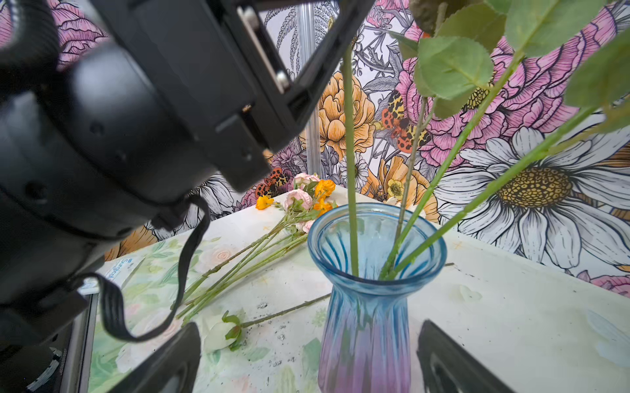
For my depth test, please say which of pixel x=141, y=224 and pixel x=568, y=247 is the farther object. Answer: Pixel x=568, y=247
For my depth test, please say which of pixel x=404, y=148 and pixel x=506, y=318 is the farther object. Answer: Pixel x=404, y=148
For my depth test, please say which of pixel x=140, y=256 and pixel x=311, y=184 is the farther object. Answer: Pixel x=311, y=184
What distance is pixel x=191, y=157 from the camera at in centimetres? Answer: 8.0 centimetres
